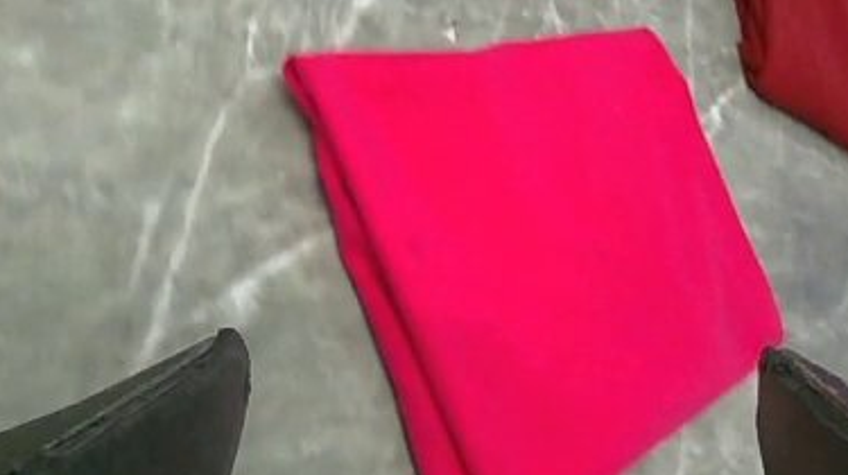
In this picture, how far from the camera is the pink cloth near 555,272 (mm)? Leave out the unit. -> 409
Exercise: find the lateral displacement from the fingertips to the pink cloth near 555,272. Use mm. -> 13 to the right
